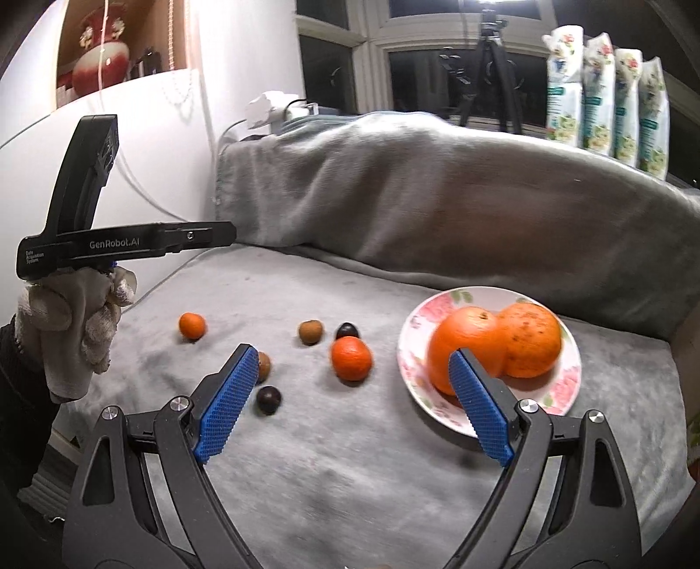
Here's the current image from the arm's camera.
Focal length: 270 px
Query: Straight-line distance, the surface at (223, 147) to the surface at (432, 82)? [centimetres]
Result: about 84.0 centimeters
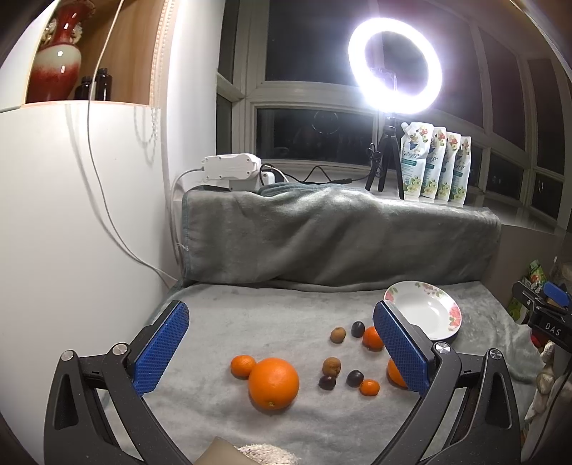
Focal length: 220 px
Query: Straight-line distance, the surface at (412, 258) to the surface at (153, 284)? [centimetres]
Result: about 55.7 centimeters
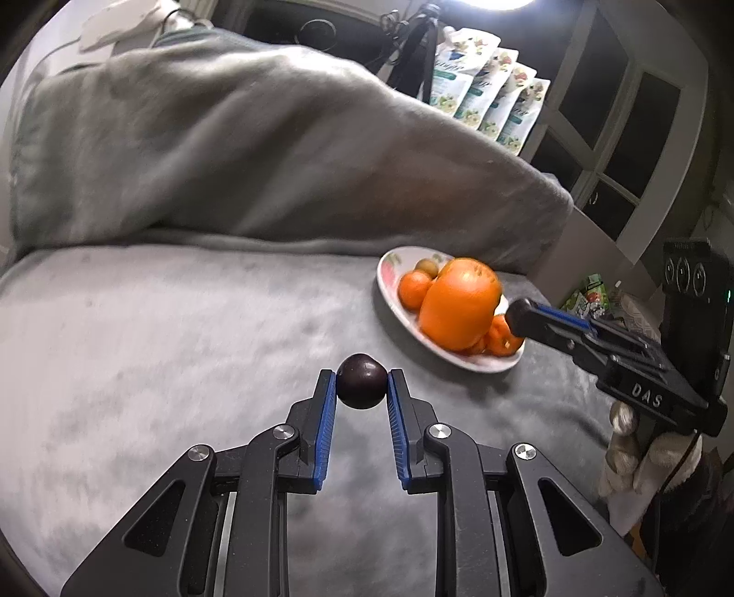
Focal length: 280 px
Query: Straight-line distance, the surface at (160, 380) to the surface at (292, 256)? [centimetres]
Result: about 18.6 centimeters
